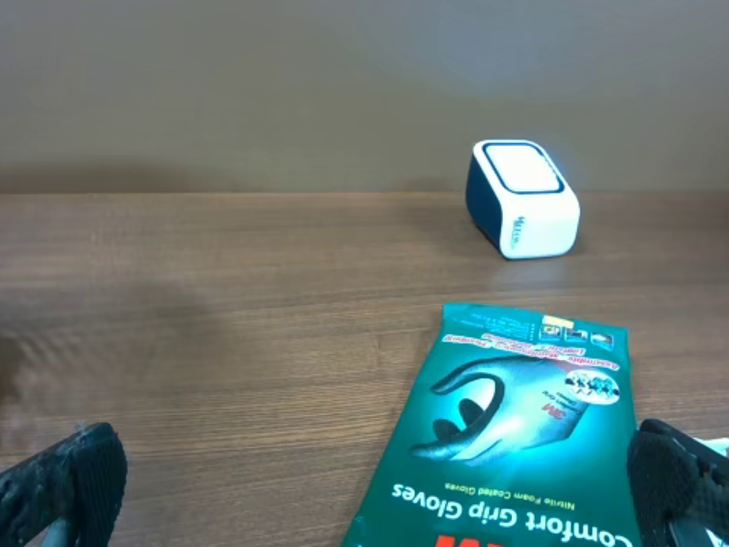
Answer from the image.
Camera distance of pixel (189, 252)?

471mm

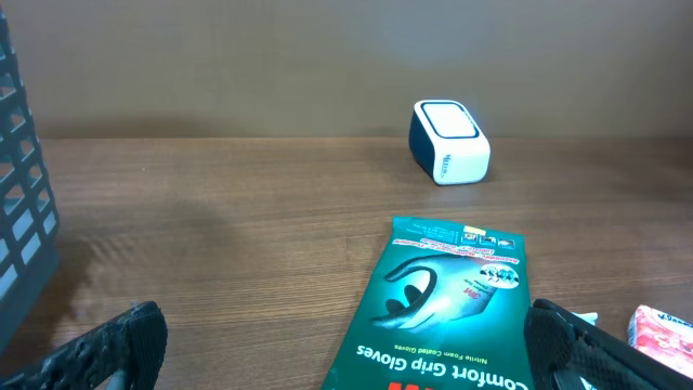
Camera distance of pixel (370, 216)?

424mm

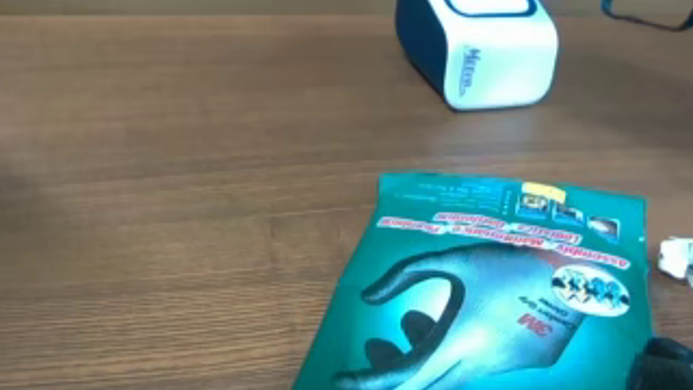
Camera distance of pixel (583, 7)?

700mm

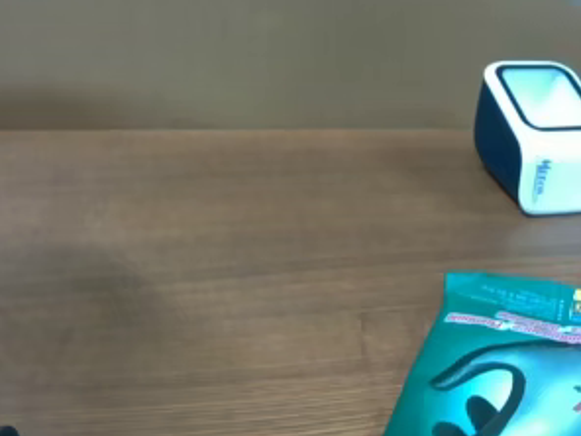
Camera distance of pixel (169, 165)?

542mm

